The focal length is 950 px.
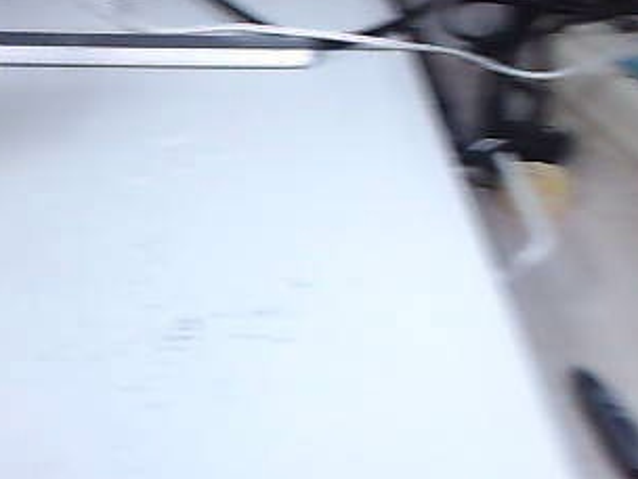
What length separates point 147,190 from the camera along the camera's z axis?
0.341m

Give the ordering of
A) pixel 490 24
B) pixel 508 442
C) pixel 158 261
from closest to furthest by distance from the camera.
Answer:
pixel 508 442 < pixel 158 261 < pixel 490 24

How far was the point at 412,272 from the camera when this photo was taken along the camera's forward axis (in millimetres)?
300

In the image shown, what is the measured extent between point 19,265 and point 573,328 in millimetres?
195

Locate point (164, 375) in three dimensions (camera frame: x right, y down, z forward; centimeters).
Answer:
(-4.1, 3.6, 26.0)

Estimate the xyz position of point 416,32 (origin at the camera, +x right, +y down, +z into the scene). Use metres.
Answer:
(0.049, -0.104, 0.474)

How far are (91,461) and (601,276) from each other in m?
0.223

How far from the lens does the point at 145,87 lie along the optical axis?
1.361ft

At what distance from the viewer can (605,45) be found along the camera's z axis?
0.501 m

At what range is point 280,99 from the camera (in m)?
0.405

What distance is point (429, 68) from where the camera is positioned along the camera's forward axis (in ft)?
1.476

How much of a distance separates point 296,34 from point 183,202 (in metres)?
0.148

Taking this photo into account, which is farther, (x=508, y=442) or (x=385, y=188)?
(x=385, y=188)

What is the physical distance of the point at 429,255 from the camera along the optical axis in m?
0.308

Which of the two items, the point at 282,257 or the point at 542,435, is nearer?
the point at 542,435

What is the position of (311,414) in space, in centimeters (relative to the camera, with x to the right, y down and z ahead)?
(-0.2, 4.5, 24.7)

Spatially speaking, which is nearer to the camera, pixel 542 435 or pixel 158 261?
pixel 542 435

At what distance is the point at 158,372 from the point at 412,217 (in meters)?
0.109

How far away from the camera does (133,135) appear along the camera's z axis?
377mm

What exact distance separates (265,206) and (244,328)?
0.218ft

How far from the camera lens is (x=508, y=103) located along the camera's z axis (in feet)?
1.548

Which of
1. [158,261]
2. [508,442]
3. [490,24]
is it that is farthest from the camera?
[490,24]

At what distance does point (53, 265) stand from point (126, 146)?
3.13 inches
